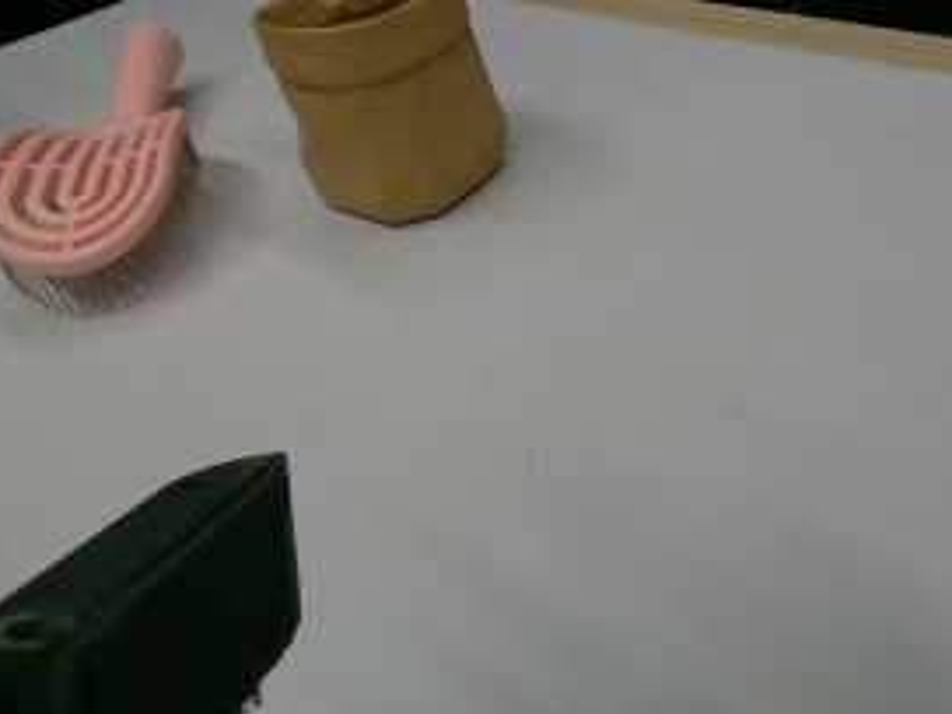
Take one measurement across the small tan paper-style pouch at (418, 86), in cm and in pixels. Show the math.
Real size ≈ 7.5 cm
Edges: (298, 127), (484, 64)
Apparent size = √((484 - 298)² + (127 - 64)²) = 196 px
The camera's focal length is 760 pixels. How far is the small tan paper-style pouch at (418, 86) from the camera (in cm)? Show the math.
Distance = focal length × real size / apparent size = 760 × 7.5 / 196 = 29.1 cm
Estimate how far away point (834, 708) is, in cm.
15.9
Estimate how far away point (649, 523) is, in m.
0.196
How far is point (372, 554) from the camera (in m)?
0.199
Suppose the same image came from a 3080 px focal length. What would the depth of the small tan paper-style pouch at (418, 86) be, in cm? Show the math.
Distance = focal length × real size / apparent size = 3080 × 7.5 / 196 = 117.9 cm
